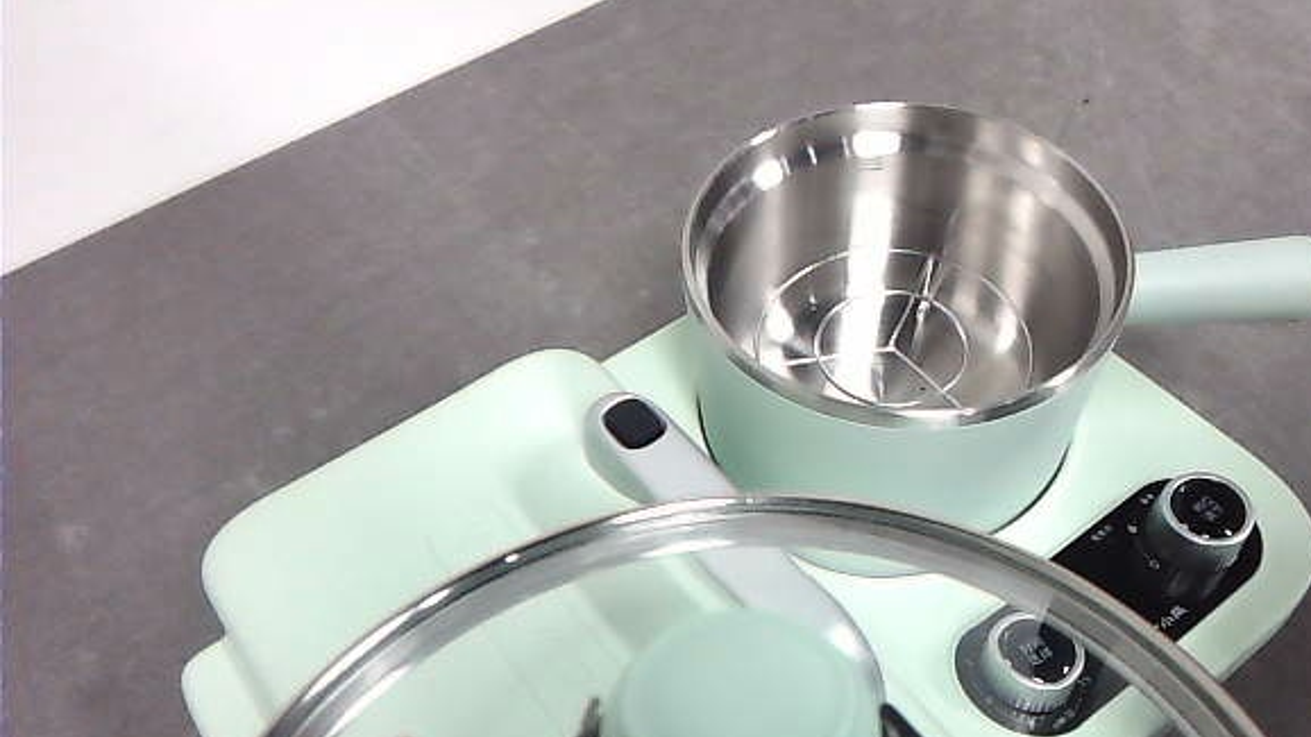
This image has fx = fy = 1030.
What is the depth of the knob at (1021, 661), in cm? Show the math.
Actual size ≈ 3.2 cm
Endpoints: (984, 642), (1073, 687)
Apparent size = sqrt((1073 - 984)^2 + (687 - 642)^2) = 100 px
Depth = focal length * actual size / apparent size = 1030 * 3.2 / 100 = 33.0 cm
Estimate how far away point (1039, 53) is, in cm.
65.4
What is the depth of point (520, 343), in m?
0.53
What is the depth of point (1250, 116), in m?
0.61
